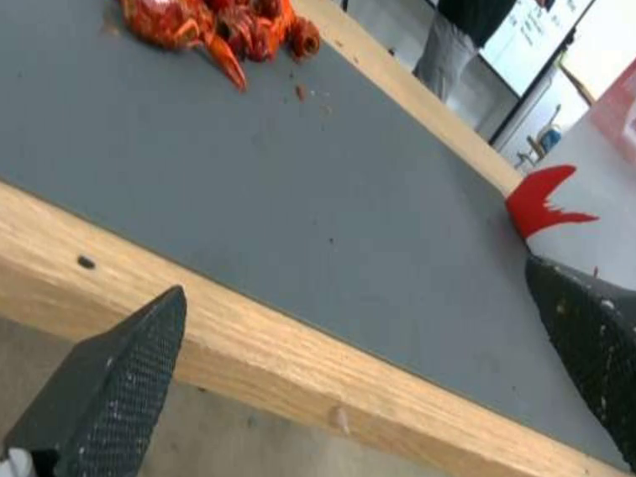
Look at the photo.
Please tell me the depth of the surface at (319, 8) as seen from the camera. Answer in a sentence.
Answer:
The distance from the camera to the surface at (319, 8) is 63.8 cm.
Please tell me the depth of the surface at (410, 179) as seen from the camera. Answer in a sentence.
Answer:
The distance from the camera to the surface at (410, 179) is 42.9 cm.
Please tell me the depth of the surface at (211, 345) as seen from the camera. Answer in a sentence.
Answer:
The distance from the camera to the surface at (211, 345) is 15.7 cm.
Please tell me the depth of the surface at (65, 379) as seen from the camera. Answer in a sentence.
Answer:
The distance from the camera to the surface at (65, 379) is 8.0 cm.
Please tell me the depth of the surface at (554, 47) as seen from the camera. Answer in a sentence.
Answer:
The distance from the camera to the surface at (554, 47) is 289.4 cm.
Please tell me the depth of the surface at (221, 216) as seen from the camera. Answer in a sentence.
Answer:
The distance from the camera to the surface at (221, 216) is 20.4 cm.
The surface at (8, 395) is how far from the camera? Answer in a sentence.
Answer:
From where the picture was taken, the surface at (8, 395) is about 80.8 cm away.
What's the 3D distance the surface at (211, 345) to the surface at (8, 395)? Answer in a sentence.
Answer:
Taking depth into account, the surface at (211, 345) and the surface at (8, 395) are 89.3 cm apart.
